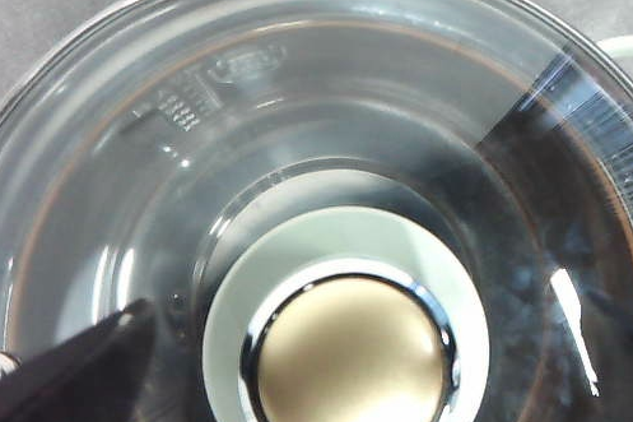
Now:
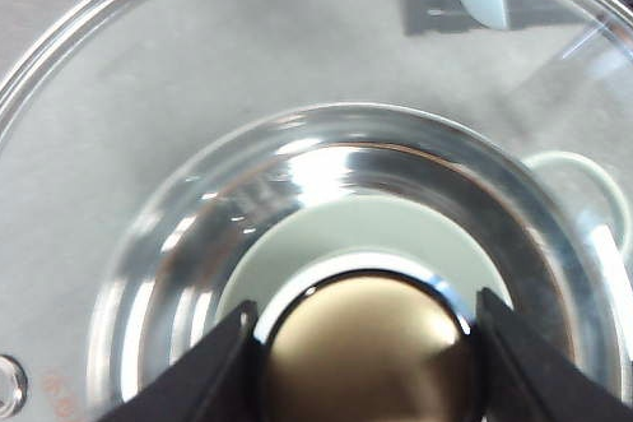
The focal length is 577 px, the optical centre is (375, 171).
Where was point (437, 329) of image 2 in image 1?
moved
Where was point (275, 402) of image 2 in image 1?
on the gripper
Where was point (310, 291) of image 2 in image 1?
moved
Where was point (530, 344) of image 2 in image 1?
on the gripper
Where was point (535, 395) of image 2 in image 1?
on the gripper
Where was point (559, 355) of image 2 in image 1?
on the gripper
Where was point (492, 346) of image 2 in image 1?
on the gripper
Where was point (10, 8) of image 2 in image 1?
out of view
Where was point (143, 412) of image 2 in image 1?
on the gripper
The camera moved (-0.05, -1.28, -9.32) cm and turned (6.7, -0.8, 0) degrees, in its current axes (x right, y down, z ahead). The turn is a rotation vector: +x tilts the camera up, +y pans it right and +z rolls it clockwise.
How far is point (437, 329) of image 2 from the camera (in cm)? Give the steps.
Same point in image 1: it moved, so can't triangulate
Depth ~ 8.6 cm
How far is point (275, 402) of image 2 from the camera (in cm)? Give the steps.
Same point in image 1: it moves with the camera, so can't triangulate
Depth ~ 8.2 cm
